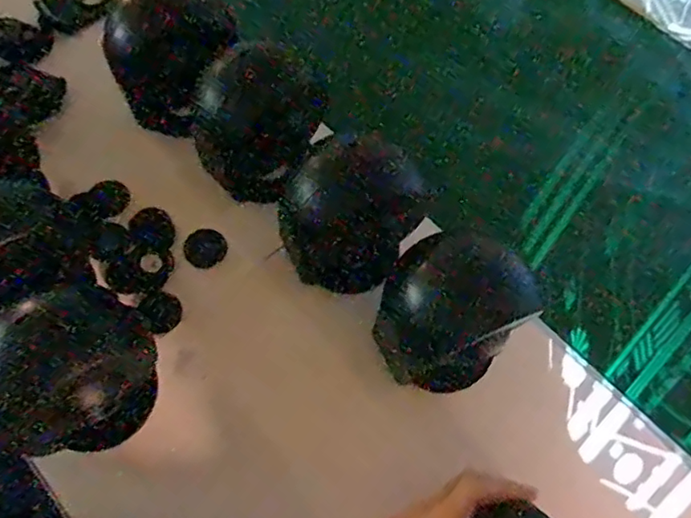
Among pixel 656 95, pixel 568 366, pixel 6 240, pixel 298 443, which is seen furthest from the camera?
pixel 656 95

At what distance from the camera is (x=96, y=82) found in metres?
0.619

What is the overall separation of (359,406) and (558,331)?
19.6 cm

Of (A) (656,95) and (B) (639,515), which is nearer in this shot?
(B) (639,515)

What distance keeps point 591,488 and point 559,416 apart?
59 mm

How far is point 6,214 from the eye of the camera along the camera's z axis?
444mm

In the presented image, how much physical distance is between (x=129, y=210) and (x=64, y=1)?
0.258 m

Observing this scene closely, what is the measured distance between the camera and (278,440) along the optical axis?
544 millimetres

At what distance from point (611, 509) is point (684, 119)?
516 mm

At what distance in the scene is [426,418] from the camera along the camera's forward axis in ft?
1.775

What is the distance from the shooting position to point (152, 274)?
1.693 ft

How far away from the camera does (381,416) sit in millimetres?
550

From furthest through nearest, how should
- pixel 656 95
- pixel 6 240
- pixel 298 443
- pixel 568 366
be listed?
pixel 656 95 → pixel 298 443 → pixel 568 366 → pixel 6 240

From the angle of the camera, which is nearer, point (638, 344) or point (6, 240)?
point (6, 240)

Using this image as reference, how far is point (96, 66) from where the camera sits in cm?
62.0

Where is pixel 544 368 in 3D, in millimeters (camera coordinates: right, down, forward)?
(172, 94, 500)

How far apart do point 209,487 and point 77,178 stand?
0.319m

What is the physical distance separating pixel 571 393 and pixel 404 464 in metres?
0.164

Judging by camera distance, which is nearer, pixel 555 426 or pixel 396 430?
pixel 555 426

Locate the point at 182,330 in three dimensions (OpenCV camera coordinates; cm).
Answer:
(-14.0, 6.2, 50.0)

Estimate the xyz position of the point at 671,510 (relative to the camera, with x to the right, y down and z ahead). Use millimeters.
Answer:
(254, 196, 453)

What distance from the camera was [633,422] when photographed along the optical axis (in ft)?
1.577

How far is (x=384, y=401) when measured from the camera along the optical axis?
55.1cm
